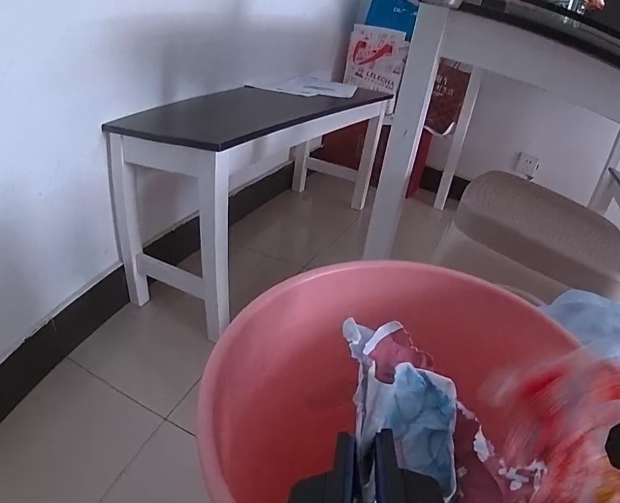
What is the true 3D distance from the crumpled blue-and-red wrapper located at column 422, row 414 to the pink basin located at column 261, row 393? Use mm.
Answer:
123 millimetres
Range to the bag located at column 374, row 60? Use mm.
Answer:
1546 millimetres
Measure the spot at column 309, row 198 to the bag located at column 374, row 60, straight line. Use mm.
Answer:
627 millimetres
